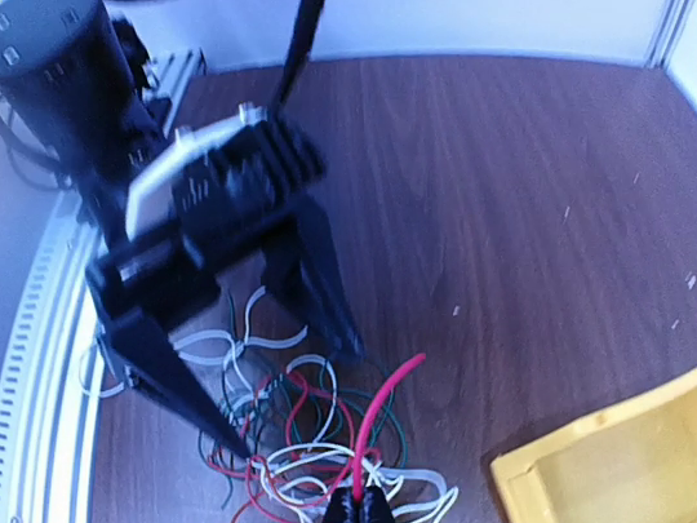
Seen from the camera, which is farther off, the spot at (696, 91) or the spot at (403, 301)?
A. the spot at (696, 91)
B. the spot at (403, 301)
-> A
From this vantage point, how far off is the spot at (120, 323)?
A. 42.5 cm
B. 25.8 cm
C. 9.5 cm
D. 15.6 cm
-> D
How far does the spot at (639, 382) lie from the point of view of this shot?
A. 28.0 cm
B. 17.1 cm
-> A
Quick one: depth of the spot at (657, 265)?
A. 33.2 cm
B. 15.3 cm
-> A
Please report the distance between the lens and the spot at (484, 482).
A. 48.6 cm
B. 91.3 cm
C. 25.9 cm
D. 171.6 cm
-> C
